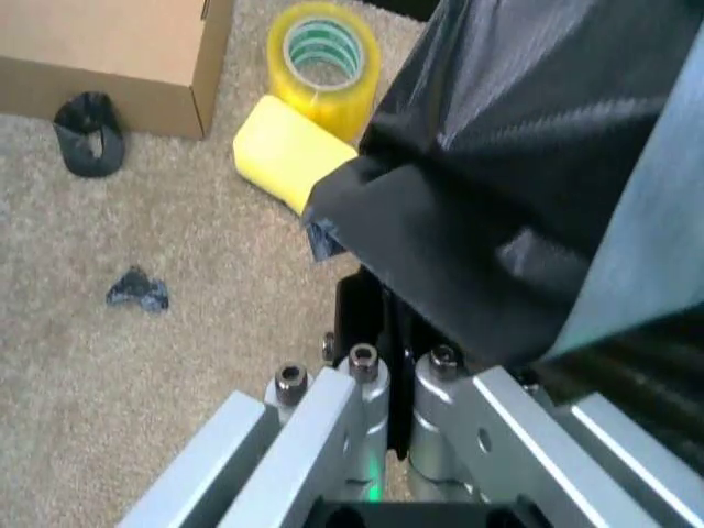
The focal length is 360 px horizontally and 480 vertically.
closer one? the surface at (383, 67) / the surface at (72, 251)
The surface at (72, 251).
Camera-to-surface at (202, 238) range in millimeters?
332 millimetres.
Along the viewing direction, how far away is the surface at (102, 341) in millimeters?
284 millimetres.
The surface at (163, 312) is it farther from camera than the surface at (167, 169)?
No.
what is distance of the surface at (41, 415) to the camera
Use millimeters.
258 millimetres.
